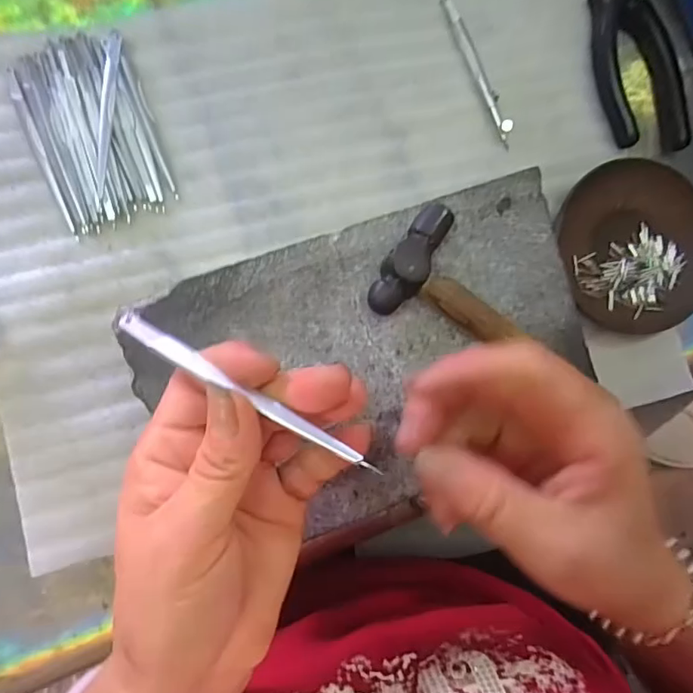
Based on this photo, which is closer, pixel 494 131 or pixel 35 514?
pixel 35 514

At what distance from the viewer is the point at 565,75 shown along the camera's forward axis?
38.1 centimetres

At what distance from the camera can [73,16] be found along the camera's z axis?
0.315 meters

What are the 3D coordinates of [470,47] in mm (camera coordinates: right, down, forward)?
(84, -202, 360)

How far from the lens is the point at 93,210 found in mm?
308

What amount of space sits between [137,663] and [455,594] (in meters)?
0.246

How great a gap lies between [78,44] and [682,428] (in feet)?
3.620

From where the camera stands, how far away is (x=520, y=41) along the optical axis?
1.211 feet

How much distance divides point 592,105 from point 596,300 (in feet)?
0.456

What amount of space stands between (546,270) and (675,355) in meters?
0.148

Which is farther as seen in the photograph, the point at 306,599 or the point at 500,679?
the point at 306,599

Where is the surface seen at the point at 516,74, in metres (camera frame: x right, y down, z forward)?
(0.119, -0.191, 0.374)

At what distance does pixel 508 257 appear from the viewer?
0.986 ft

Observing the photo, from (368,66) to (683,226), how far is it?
0.245 meters

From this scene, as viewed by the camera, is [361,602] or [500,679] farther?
[361,602]

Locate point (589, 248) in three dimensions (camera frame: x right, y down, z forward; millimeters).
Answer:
(168, -68, 371)

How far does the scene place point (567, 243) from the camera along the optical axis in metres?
0.367

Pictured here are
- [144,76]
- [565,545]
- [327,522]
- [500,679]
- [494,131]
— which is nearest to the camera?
[565,545]

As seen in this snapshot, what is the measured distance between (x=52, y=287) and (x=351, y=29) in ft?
0.824

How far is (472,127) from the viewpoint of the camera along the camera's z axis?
36.0 centimetres

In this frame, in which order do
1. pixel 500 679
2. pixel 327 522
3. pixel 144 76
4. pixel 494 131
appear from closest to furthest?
1. pixel 500 679
2. pixel 327 522
3. pixel 144 76
4. pixel 494 131

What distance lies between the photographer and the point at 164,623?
168mm

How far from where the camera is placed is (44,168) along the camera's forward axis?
1.001 feet
